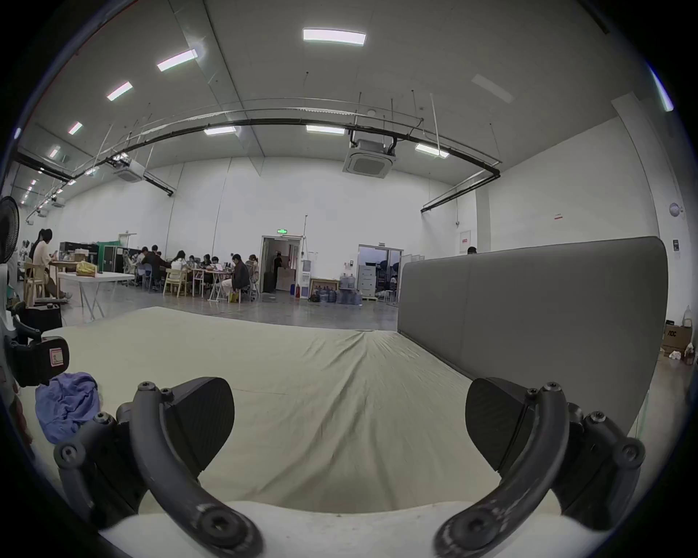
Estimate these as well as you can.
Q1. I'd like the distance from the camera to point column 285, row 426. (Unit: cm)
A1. around 40 centimeters

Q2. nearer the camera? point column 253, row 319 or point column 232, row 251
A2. point column 253, row 319

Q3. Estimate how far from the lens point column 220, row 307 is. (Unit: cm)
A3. around 377 centimeters

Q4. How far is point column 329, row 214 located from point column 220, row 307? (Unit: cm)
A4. around 488 centimeters

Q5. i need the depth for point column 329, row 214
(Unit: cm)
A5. around 715 centimeters

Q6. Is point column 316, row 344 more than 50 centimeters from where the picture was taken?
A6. yes

